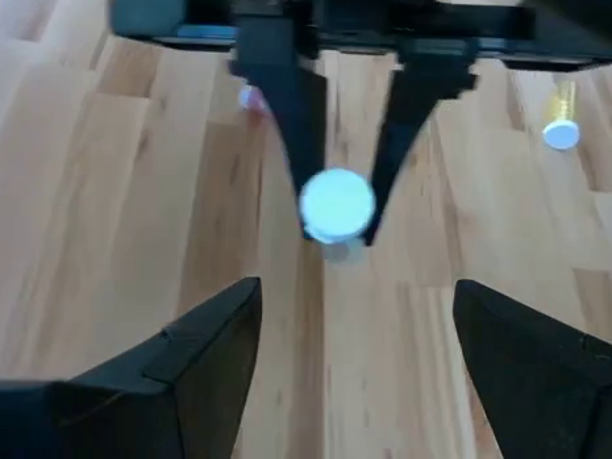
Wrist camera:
**Question:** will need to grip the white cap @ (x=338, y=195), how wide is it
**Answer:** 2.7 cm

**Question:** depth from camera for the white cap @ (x=338, y=195)
**Answer:** 15.2 cm

